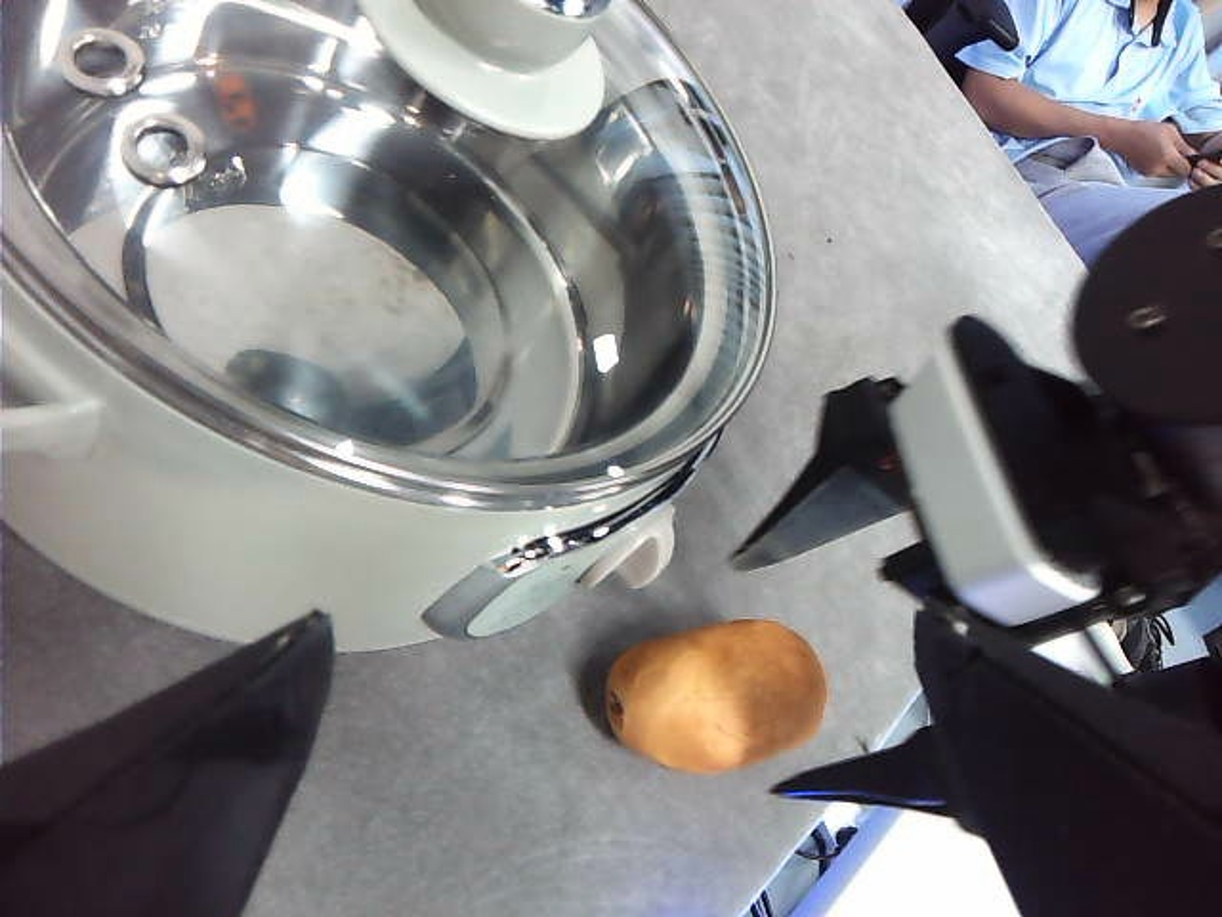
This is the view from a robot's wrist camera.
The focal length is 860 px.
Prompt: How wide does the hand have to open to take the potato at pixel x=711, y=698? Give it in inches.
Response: About 2.1 inches.

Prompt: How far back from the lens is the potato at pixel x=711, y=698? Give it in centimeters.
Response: About 33.0 centimeters.

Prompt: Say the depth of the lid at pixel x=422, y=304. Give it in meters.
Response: About 0.372 meters.

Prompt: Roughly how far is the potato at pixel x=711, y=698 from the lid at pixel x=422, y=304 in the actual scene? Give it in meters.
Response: About 0.202 meters.

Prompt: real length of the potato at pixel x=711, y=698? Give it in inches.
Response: About 3.6 inches.

